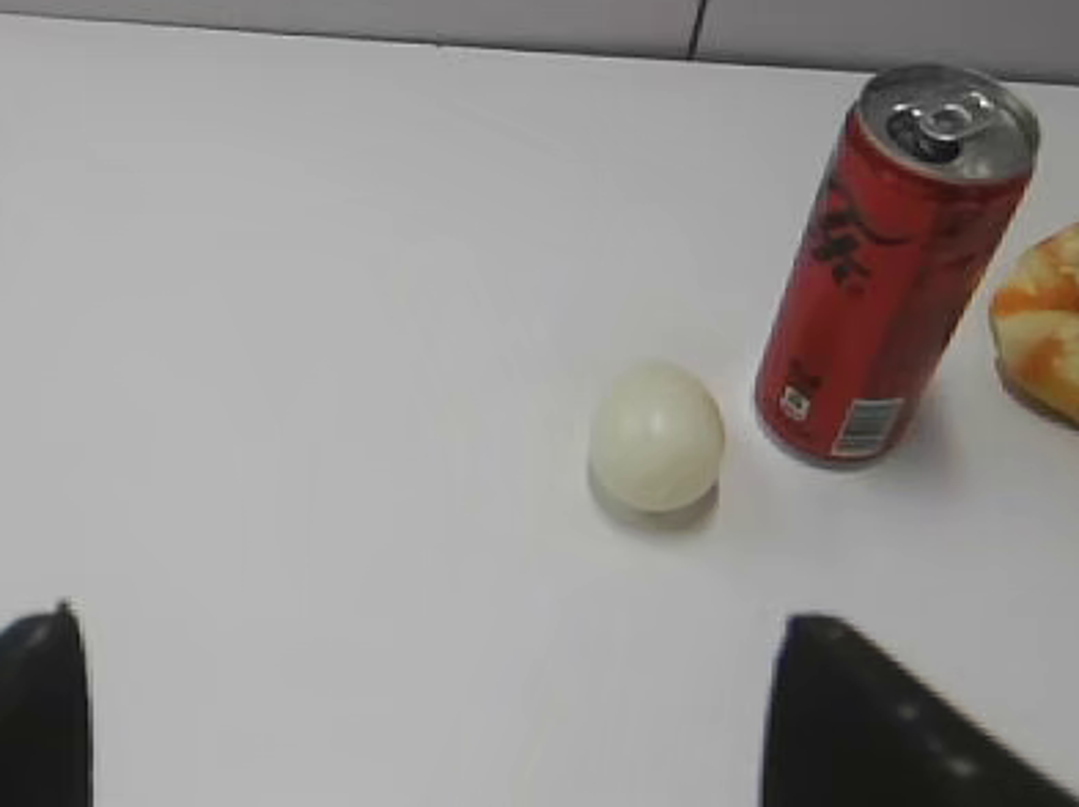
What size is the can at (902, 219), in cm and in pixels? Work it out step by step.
True size: about 14.3 cm
Opposite edges: (790, 446), (976, 72)
Size in the image = sqrt((976 - 790)^2 + (446 - 72)^2) = 418 px
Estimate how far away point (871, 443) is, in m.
0.478
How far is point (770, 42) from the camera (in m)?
0.648
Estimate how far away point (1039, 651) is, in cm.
44.3
